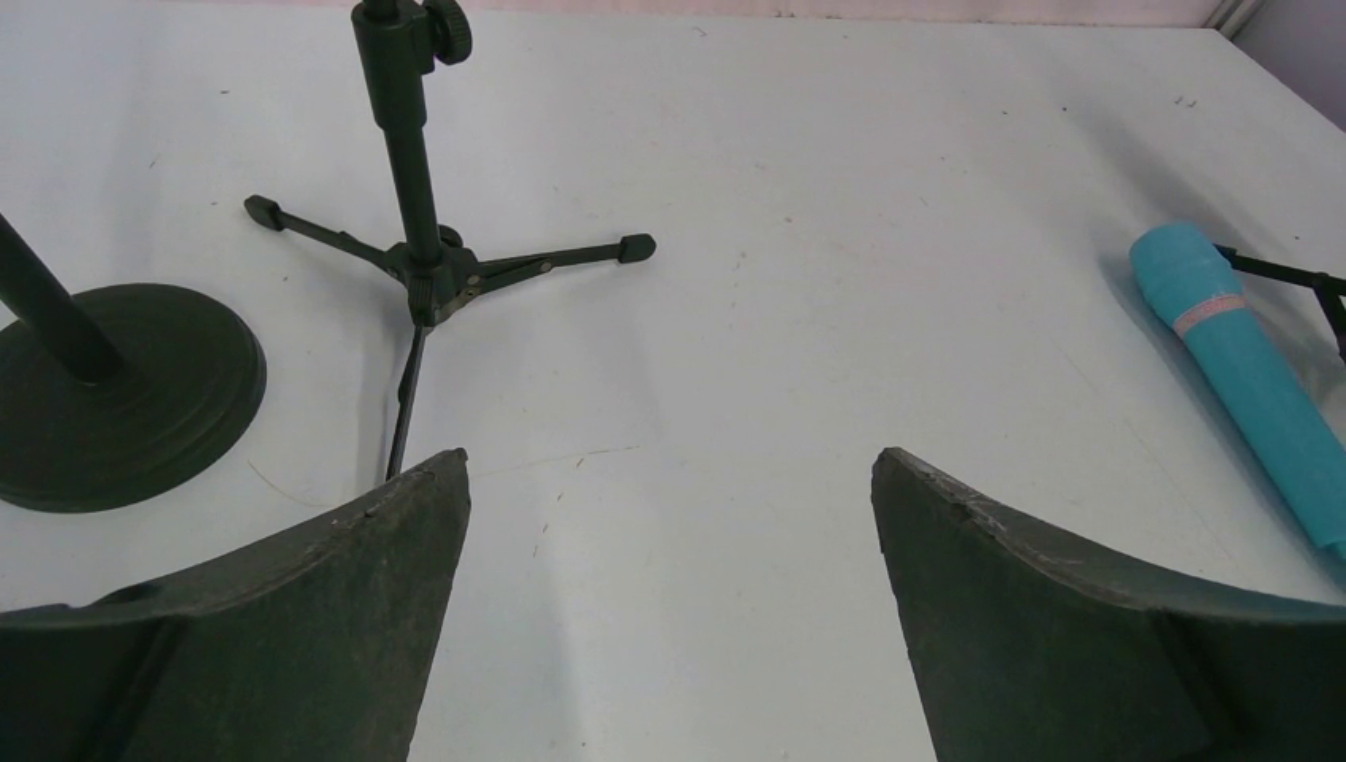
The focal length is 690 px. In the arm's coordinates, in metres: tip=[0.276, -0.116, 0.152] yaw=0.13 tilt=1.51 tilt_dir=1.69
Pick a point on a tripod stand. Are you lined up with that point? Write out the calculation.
Tripod stand: at (408, 32)
Going straight down, the gripper lands at: (619, 654)
Gap right in the image ≈ -0.089 m
Gap up in the image ≈ 0.150 m
Image right, in the arm's axes = (cos(yaw), sin(yaw)) = (cos(0.13), sin(0.13)) = (0.992, 0.130)
Image up, in the arm's axes = (-sin(yaw), cos(yaw)) = (-0.130, 0.992)
Move = gap right × image right + gap up × image up = -0.089 × (0.992, 0.130) + 0.150 × (-0.130, 0.992) = (-0.108, 0.137) m
Target = tip + move = (0.276, -0.116) + (-0.108, 0.137) = (0.168, 0.021) m
Length of the move = √((-0.108)² + 0.137²) = 0.174 m
Lined up (within 0.02 m)? 0.174 ≥ 0.02, so no
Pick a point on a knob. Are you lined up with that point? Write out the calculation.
Knob: at (451, 46)
Going straight down, the gripper lands at: (619, 654)
Gap right in the image ≈ -0.079 m
Gap up in the image ≈ 0.162 m
Image right, in the arm's axes = (cos(yaw), sin(yaw)) = (cos(0.13), sin(0.13)) = (0.992, 0.130)
Image up, in the arm's axes = (-sin(yaw), cos(yaw)) = (-0.130, 0.992)
Move = gap right × image right + gap up × image up = -0.079 × (0.992, 0.130) + 0.162 × (-0.130, 0.992) = (-0.099, 0.150) m
Target = tip + move = (0.276, -0.116) + (-0.099, 0.150) = (0.177, 0.034) m
Length of the move = √((-0.099)² + 0.150²) = 0.180 m
Lined up (within 0.02 m)? 0.180 ≥ 0.02, so no
